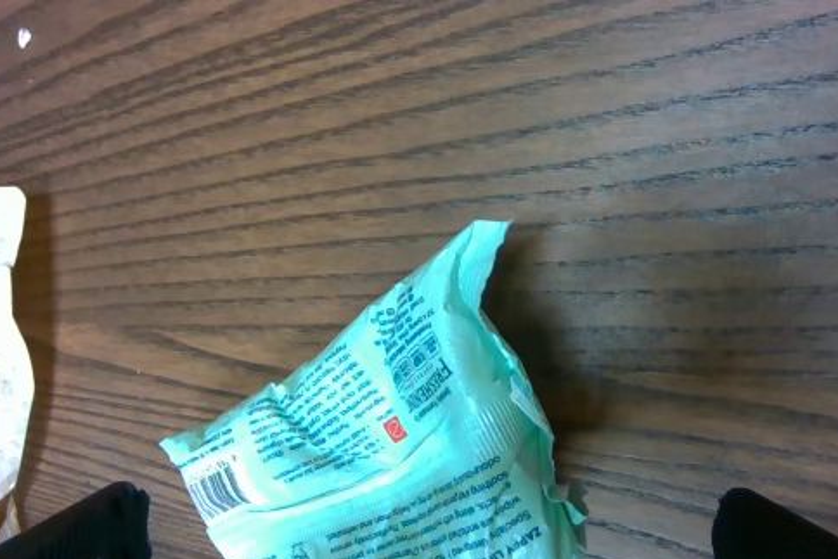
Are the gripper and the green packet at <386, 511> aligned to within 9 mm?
no
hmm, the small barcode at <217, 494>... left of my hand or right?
left
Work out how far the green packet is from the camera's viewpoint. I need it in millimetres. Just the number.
120
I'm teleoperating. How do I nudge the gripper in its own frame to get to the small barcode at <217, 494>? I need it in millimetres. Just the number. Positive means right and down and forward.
[-57, 30, 36]
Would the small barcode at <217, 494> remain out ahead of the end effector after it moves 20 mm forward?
yes
